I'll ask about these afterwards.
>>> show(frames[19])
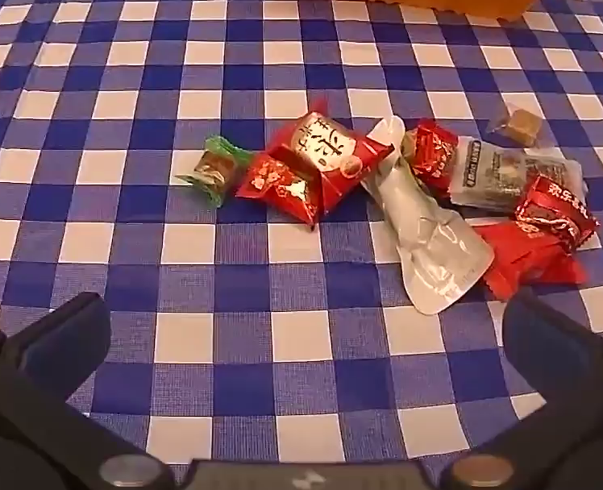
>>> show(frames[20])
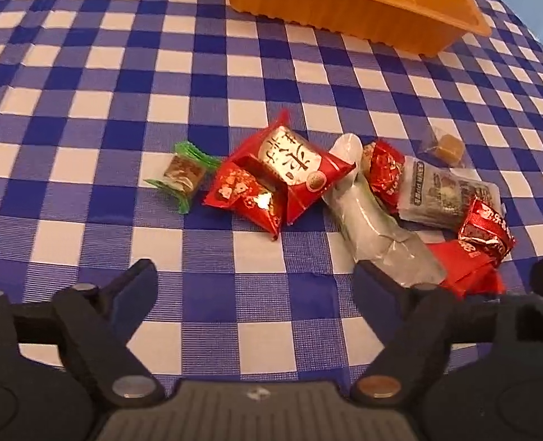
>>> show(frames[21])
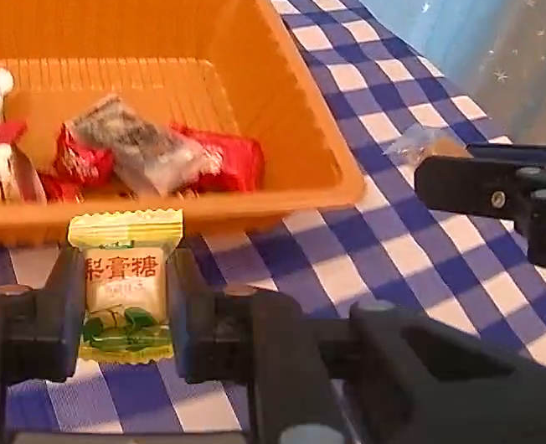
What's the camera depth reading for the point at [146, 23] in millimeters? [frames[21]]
432 millimeters
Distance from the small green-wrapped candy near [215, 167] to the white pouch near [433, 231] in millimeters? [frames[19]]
125 millimeters
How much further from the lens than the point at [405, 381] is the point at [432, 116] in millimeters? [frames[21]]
440 millimeters
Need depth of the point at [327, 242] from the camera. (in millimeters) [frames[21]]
400 millimeters
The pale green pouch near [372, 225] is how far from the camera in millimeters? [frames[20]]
232 millimeters
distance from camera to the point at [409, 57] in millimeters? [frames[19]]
423 millimeters
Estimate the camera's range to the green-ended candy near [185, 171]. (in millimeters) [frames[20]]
238 millimeters
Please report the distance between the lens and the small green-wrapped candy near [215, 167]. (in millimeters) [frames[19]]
334 millimeters
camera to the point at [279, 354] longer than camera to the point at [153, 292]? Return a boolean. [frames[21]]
false
